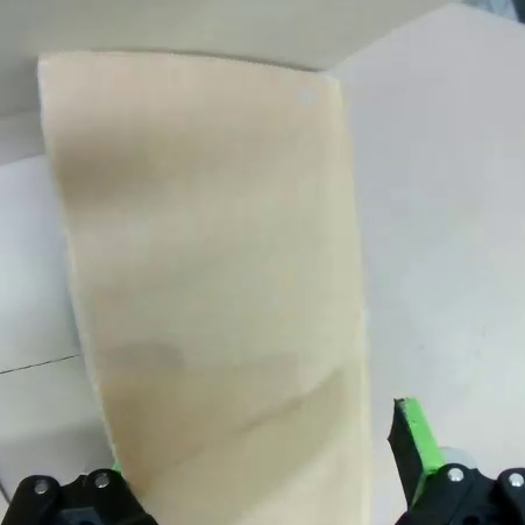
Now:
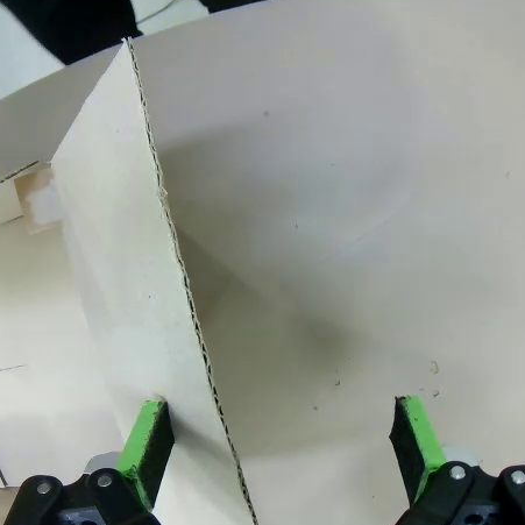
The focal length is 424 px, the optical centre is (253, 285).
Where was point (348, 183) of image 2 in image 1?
[458, 156]
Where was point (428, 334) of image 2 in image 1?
[501, 296]
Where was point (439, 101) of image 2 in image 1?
[513, 103]
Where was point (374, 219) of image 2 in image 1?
[473, 192]
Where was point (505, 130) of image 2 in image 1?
out of view
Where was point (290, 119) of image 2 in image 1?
[416, 86]
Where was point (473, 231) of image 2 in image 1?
out of view
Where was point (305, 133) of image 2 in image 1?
[428, 103]
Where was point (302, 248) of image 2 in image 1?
[422, 211]
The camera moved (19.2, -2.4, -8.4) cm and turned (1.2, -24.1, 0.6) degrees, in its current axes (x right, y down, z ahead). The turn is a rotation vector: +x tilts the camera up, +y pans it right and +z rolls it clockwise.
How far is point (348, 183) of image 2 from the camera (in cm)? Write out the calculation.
In image 1: (458, 156)
Lens distortion: too large to triangulate
Estimated depth ≈ 28.5 cm
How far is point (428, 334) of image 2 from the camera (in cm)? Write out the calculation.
In image 1: (501, 296)
Lens distortion: too large to triangulate
Estimated depth ≈ 28.7 cm
